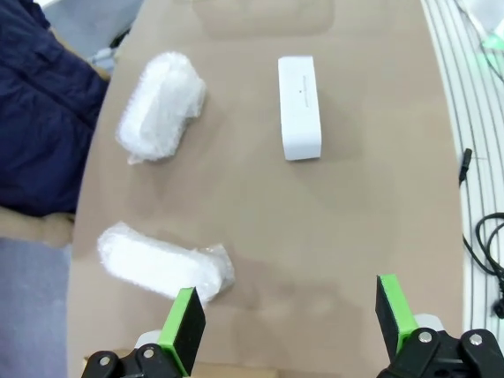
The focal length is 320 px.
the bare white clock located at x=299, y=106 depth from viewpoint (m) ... 0.38
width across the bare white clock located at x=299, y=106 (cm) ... 5
